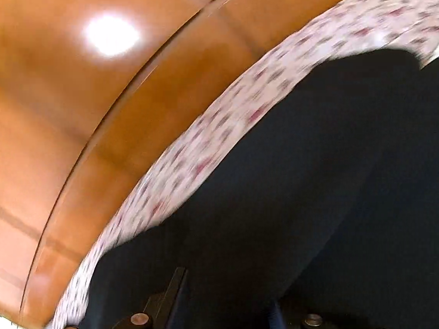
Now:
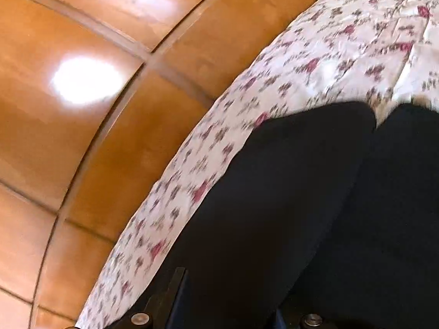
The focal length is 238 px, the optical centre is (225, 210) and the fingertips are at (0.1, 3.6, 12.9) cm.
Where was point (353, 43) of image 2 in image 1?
[400, 22]
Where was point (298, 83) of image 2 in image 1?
[352, 42]
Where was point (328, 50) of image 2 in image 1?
[378, 23]
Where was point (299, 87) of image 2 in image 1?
[353, 45]
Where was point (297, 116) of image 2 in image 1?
[352, 57]
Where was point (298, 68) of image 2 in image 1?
[351, 32]
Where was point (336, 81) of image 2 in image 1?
[386, 43]
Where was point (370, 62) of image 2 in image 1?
[414, 35]
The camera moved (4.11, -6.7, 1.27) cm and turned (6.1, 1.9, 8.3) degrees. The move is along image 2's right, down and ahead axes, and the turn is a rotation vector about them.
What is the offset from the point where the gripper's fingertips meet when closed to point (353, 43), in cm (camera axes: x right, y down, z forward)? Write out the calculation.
Match in image 1: (400, 22)
Lens distortion: too large to triangulate
Estimated depth ≈ 18.0 cm
Right of the camera ≈ 13.9 cm
Down from the camera ≈ -18.0 cm
Offset = (right, down, depth) - fingertips = (13.9, -18.0, 18.0) - (0.1, 3.6, 12.9) = (13.8, -21.6, 5.1) cm
Between the fingers? no
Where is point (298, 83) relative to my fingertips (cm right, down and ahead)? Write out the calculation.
Match in image 1: (352, 42)
Lens distortion: too large to triangulate
Estimated depth ≈ 22.1 cm
Right of the camera ≈ 7.9 cm
Down from the camera ≈ -13.7 cm
Offset = (right, down, depth) - fingertips = (7.9, -13.7, 22.1) - (0.1, 3.6, 12.9) = (7.8, -17.3, 9.2) cm
Between the fingers? no
